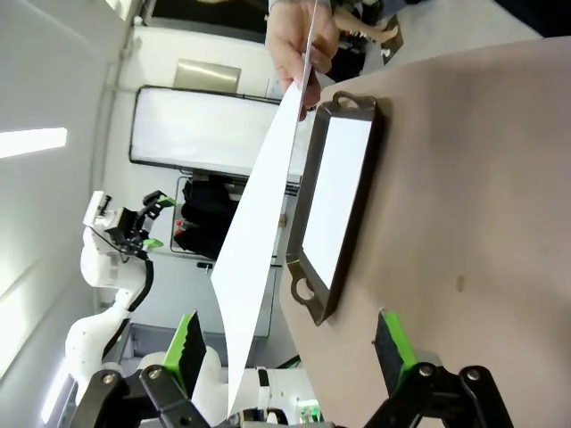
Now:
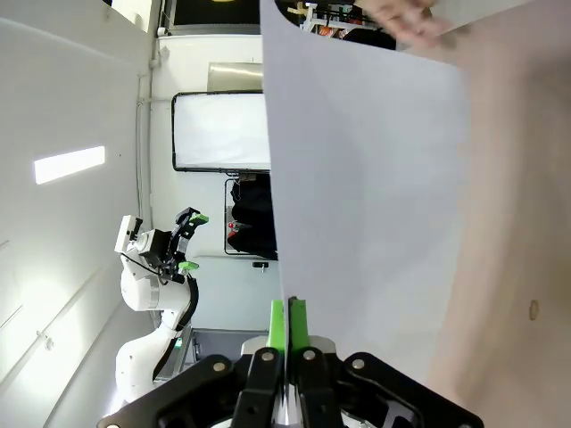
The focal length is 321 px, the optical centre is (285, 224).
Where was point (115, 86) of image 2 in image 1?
[85, 69]
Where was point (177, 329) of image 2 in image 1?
[129, 309]
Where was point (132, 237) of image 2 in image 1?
[101, 212]
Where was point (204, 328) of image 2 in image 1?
[144, 324]
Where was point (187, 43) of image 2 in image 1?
[161, 36]
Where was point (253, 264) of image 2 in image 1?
[198, 264]
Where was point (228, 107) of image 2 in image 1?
[191, 105]
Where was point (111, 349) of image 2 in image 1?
[54, 333]
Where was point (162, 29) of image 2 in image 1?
[139, 19]
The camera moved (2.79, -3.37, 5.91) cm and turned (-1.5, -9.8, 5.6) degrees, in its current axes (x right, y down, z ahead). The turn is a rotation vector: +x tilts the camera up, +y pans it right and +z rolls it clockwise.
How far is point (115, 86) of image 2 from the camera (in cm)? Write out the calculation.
Match in image 1: (85, 69)
Lens distortion: too large to triangulate
Depth ≈ 289.5 cm
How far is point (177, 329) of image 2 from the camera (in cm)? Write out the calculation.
Match in image 1: (129, 309)
Lens distortion: too large to triangulate
Depth ≈ 78.6 cm
